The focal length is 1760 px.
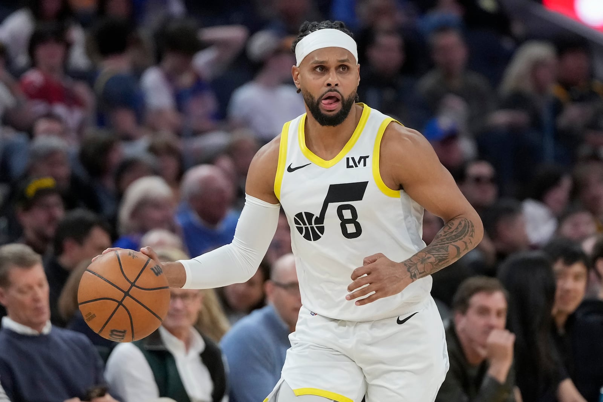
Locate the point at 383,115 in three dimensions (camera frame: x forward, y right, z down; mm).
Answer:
(8109, 380, -393)

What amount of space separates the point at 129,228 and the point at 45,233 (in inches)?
29.1

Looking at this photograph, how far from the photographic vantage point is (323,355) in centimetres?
769

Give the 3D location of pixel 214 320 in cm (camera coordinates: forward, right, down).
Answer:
(1215, -60, 83)

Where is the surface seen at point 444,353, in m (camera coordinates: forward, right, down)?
(7.98, 0.65, 0.69)

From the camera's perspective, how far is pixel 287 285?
37.1 feet

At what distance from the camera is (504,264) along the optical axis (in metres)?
13.4

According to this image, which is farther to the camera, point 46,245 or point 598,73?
point 598,73

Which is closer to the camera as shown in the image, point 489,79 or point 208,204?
point 208,204

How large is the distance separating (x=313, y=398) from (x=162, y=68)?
12.3 meters

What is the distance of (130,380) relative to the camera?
33.7 feet

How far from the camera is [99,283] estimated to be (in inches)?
301

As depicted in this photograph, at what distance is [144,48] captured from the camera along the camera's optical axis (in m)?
20.0

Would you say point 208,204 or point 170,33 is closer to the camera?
point 208,204

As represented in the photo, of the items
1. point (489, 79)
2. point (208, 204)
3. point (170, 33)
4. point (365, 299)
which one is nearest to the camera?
point (365, 299)

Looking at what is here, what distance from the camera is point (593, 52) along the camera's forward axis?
81.6 feet

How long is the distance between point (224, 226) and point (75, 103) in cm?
295

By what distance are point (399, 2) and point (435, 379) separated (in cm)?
1804

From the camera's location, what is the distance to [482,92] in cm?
2198

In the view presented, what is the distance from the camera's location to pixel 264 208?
324 inches

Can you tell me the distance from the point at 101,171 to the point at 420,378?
9.21 meters

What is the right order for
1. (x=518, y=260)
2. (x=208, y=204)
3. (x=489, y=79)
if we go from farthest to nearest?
(x=489, y=79) > (x=208, y=204) > (x=518, y=260)

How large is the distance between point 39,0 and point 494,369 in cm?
994
